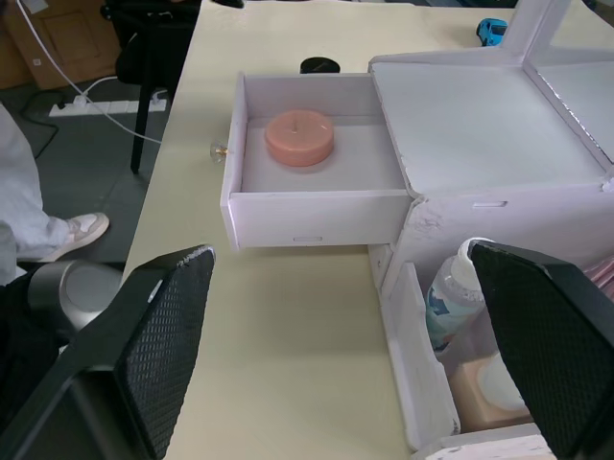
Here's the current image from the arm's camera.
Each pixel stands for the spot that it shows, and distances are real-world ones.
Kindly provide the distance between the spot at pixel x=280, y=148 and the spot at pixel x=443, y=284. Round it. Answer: 6 inches
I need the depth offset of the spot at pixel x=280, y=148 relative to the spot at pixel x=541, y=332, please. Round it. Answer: 8 inches
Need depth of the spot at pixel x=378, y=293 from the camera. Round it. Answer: 12 inches
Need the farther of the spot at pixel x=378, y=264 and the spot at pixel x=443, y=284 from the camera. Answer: The spot at pixel x=378, y=264
